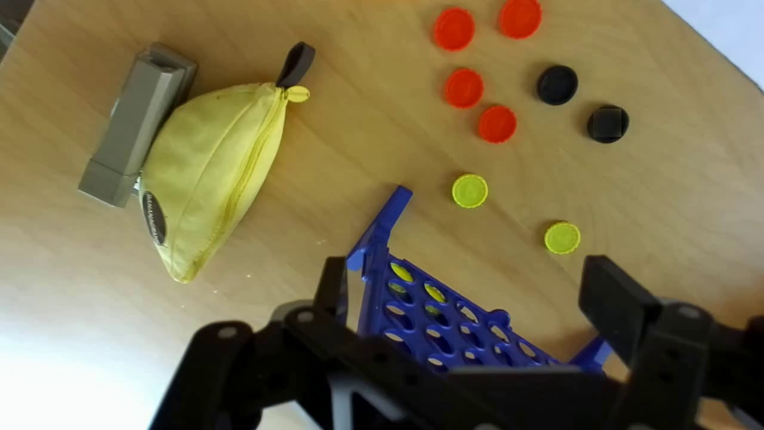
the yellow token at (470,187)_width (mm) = 32
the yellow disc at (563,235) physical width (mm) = 33
